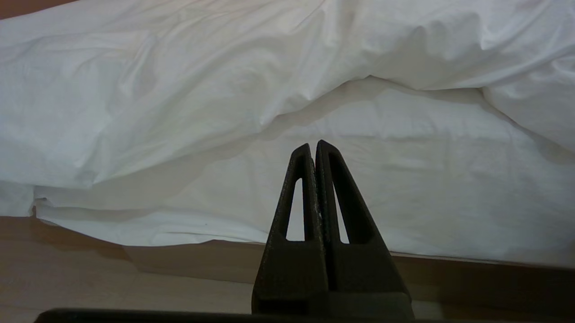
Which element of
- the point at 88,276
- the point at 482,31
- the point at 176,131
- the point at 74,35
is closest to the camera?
the point at 482,31

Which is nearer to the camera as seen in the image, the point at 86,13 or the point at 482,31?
the point at 482,31

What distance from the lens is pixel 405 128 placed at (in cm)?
37.7

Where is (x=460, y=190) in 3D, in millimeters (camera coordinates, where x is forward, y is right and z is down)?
(395, 233, 34)

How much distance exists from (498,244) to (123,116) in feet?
1.804

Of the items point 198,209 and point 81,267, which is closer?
point 198,209

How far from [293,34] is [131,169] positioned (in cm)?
27.5

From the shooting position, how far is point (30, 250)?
0.873 metres

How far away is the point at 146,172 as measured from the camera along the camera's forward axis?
47.9cm

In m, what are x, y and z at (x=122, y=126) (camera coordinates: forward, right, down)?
(0.368, -0.210, -0.050)

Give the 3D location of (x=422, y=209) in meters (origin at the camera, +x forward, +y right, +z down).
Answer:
(0.421, 0.193, 0.062)

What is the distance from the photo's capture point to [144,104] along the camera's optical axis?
0.359 metres

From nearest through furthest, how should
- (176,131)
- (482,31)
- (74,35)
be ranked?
1. (482,31)
2. (176,131)
3. (74,35)

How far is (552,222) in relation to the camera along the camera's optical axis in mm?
391

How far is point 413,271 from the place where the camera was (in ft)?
1.916

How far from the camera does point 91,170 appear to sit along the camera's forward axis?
39.2cm

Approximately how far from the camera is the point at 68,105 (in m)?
0.381

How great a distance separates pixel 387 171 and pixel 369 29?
184mm

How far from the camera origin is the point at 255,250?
0.638 meters

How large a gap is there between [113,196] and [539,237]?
678 mm

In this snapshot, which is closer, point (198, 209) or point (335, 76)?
point (335, 76)

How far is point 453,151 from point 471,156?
0.074 feet

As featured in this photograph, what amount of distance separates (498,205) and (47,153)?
0.609 metres
